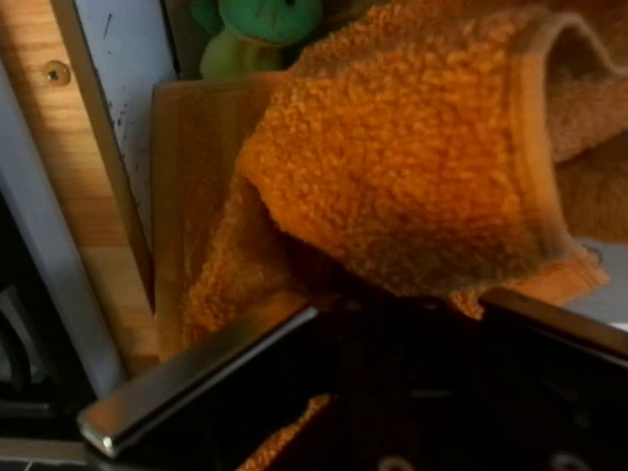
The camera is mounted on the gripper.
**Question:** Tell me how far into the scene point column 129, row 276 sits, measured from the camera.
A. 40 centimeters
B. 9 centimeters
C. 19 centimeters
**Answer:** C

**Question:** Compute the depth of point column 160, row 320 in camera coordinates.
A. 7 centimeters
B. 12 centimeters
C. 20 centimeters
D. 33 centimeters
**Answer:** C

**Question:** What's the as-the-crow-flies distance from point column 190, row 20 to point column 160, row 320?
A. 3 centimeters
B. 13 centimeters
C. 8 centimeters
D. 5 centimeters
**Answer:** B

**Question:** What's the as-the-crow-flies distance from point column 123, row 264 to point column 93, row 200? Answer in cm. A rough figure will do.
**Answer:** 3 centimeters

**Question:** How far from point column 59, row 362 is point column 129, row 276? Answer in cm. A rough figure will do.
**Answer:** 5 centimeters

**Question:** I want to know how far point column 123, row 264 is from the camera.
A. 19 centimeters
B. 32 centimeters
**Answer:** A

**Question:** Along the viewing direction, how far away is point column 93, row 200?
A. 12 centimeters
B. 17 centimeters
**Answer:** B

